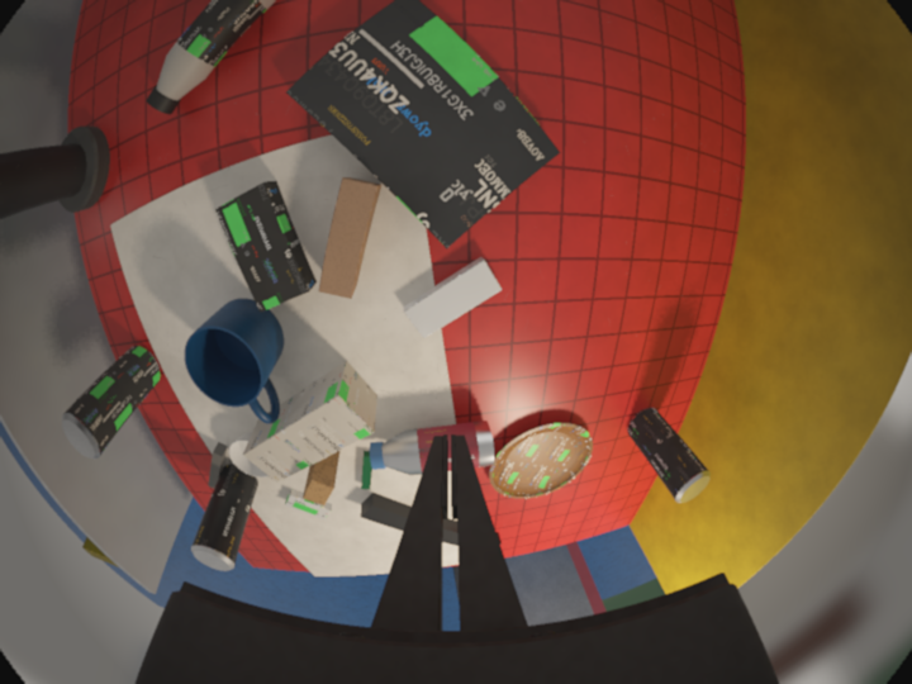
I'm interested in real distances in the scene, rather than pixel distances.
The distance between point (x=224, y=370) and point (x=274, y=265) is 0.125 meters.
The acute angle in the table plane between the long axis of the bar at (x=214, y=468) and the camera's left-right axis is 57 deg.
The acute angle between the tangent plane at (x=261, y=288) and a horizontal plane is 0 deg.
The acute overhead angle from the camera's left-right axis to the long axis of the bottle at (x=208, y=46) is 44 deg.
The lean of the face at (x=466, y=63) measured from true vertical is 90 deg.
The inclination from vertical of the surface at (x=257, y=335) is 0 deg.
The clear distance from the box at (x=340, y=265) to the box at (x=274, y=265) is 0.010 meters.
